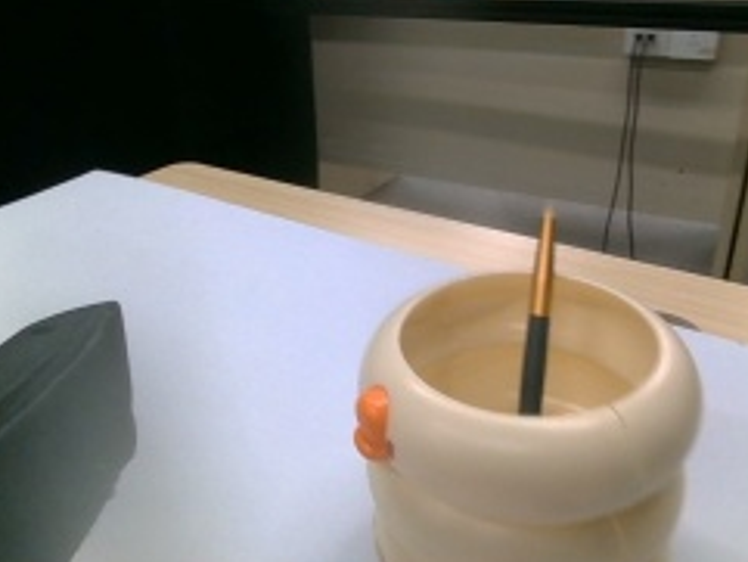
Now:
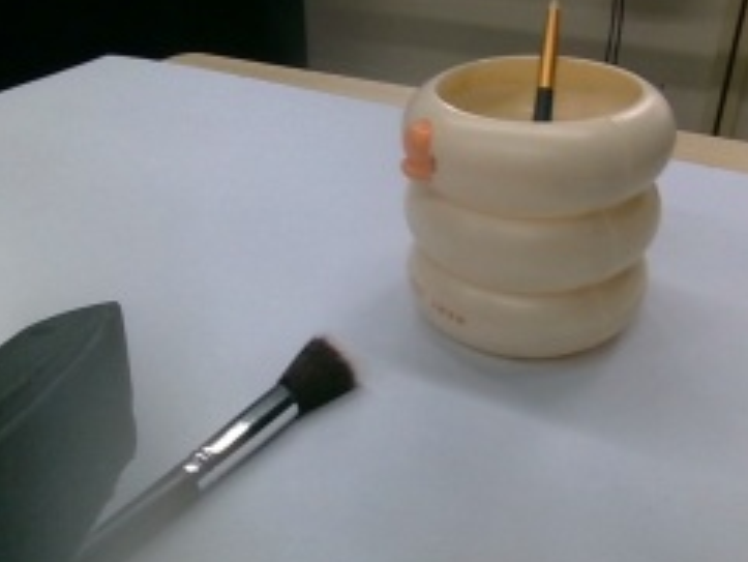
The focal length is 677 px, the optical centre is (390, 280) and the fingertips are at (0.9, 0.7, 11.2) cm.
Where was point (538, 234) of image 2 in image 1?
[524, 540]
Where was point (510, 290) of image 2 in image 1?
out of view
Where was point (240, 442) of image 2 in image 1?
out of view
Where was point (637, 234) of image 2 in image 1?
[654, 531]
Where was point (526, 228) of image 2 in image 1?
[508, 531]
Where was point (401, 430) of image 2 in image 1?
out of view
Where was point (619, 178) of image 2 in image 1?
[628, 482]
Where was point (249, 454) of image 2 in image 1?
out of view
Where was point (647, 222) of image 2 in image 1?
[666, 515]
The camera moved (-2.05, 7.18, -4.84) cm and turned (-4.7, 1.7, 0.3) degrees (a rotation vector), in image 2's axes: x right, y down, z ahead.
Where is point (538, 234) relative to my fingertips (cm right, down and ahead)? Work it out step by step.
In image 1: (524, 540)
Lens distortion: small
Without the rotation = (524, 540) rotated by (4.7, -1.7, -0.3) degrees = (501, 476)
Disparity in y = 476 - 234 = 242 px
Pixels from centre = 476 - 280 = 196 px
Depth = (focal length * move down - pixels from centre * move ahead) / disparity = (677 * 7.18 - 196 * (-4.84)) / 242 = (4860.86 - (-948.64)) / 242 = 5809.5 / 242 = 24.0 cm
Right of the camera = (x - centre x) * depth / focal length = (538 - 390) * 24.0 / 677 = 5.2 cm
Down from the camera = (y - centre y) * depth / focal length = (234 - 280) * 24.0 / 677 = -1.6 cm
Offset = (right, down, depth) - fingertips = (5.2, -1.6, 24.0) - (0.9, 0.7, 11.2) = (4.3, -2.3, 12.8) cm
Between the fingers? no
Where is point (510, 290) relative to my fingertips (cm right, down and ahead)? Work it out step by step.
In image 1: out of view, so can't triangulate
Depth by eye ≈ 25.4 cm
Right of the camera = (x - centre x) * depth / focal length = (510 - 390) * 25.4 / 677 = 4.5 cm
Down from the camera = (y - centre y) * depth / focal length = (290 - 280) * 25.4 / 677 = 0.4 cm
Offset = (right, down, depth) - fingertips = (4.5, 0.4, 25.4) - (0.9, 0.7, 11.2) = (3.6, -0.3, 14.2) cm
Between the fingers? no
